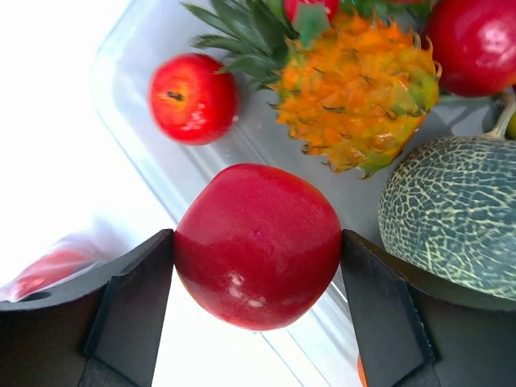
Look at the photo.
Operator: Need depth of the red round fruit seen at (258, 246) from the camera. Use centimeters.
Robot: Approximately 11.5 cm
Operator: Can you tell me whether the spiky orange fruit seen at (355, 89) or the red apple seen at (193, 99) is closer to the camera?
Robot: The spiky orange fruit
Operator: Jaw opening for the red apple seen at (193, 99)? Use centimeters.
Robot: Approximately 7.6 cm
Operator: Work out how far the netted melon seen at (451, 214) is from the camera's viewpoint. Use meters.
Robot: Approximately 0.165 m
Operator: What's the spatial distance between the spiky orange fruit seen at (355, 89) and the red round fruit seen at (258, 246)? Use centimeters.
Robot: Approximately 12.2 cm
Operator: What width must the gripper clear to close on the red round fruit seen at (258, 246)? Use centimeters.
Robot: Approximately 6.5 cm
